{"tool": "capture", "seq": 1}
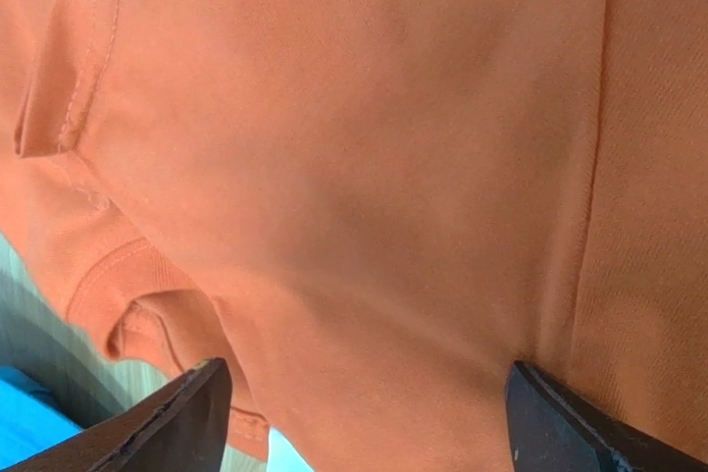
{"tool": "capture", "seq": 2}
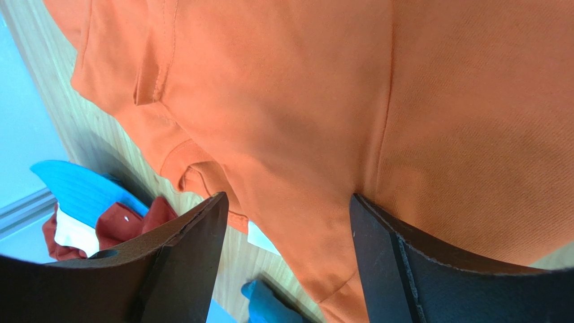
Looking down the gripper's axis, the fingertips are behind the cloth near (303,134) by 2.2 centimetres.
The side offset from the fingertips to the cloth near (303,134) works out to 0.7 centimetres to the right.
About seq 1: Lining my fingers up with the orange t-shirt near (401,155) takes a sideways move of 0.6 centimetres to the right.
